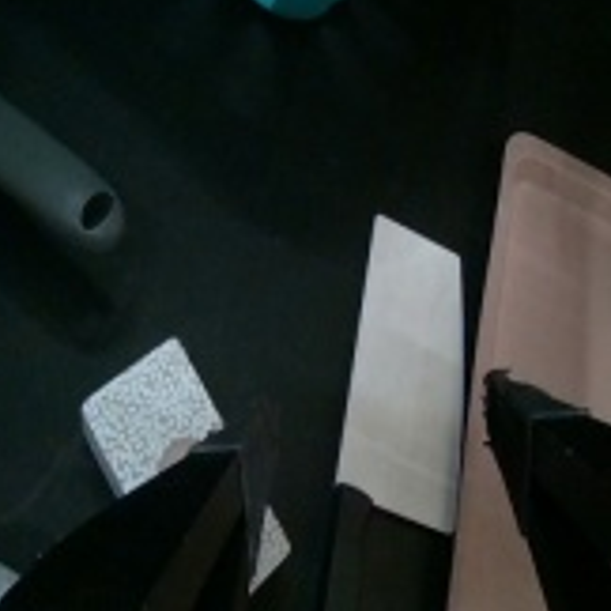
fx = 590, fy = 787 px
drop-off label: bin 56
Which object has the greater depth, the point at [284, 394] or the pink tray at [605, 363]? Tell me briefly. The pink tray at [605, 363], I'd say.
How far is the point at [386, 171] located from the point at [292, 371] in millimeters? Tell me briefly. Around 91 mm, point to point.
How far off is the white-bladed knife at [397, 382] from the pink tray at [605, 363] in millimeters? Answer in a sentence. They're about 109 mm apart.
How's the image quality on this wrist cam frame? It's dim and somewhat blurry, with the dark areas losing detail.
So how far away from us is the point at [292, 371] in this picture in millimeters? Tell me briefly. Close to 229 mm.
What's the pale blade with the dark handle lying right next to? the pinkish tray
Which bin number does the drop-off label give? bin 56
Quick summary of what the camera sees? Dark gripper fingers over a black surface with a speckled white block, a white blade with a dark handle, a pinkish tray and a grey rod-like object with a hole near its end.
